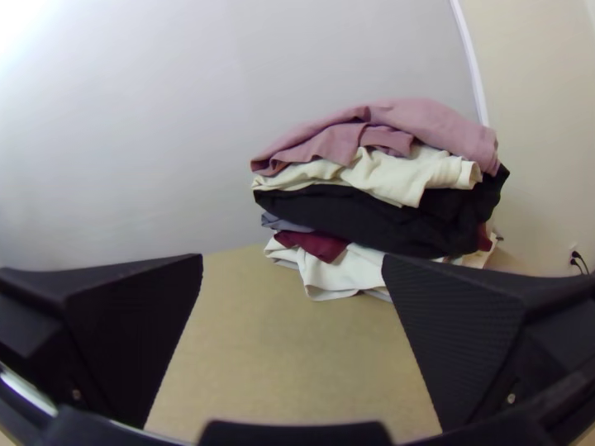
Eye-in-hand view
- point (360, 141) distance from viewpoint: 28.3 cm
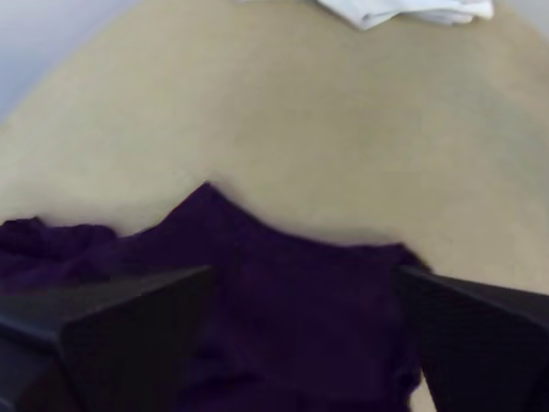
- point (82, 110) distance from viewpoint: 28.9 cm
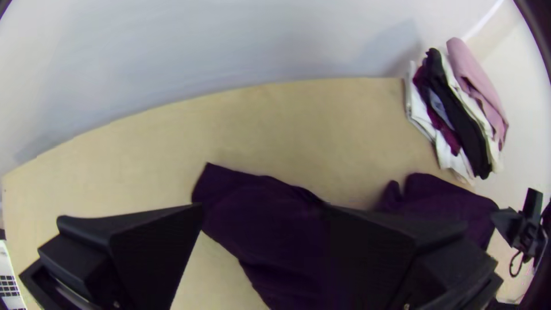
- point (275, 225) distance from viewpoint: 20.1 cm
